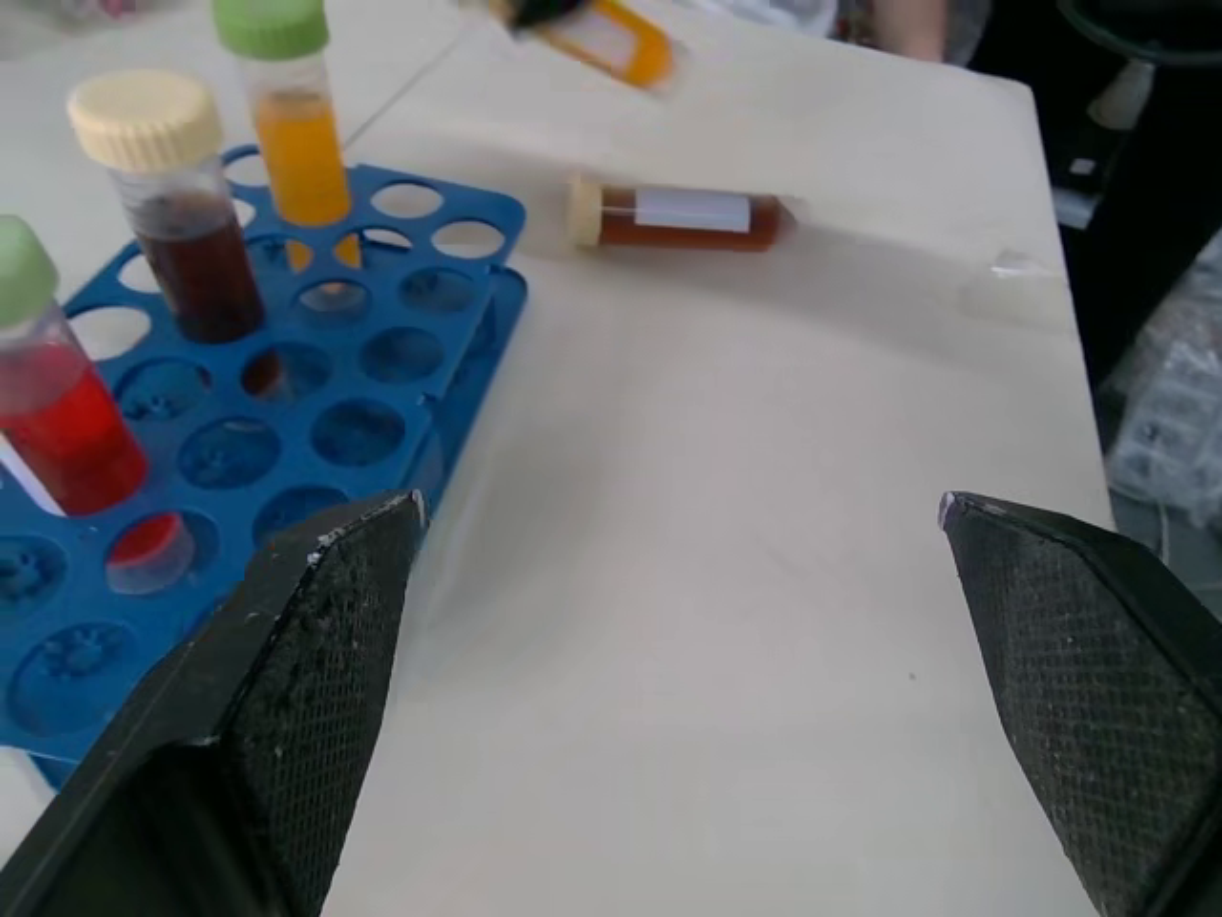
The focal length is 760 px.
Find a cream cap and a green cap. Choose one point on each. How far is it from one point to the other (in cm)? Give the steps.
Cream cap: at (146, 123), depth ≈ 19.1 cm
Green cap: at (277, 37), depth ≈ 23.5 cm
Offset in the image plane ≈ 4.9 cm
Depth offset = 23.5 − 19.1 = 4.4 cm
Straight-line distance = √(offset in the image plane² + depth offset²) = √(4.9² + 4.4²) = 6.6 cm
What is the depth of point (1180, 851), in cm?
6.2
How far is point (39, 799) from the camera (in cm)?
19.5
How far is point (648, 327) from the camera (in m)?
0.339
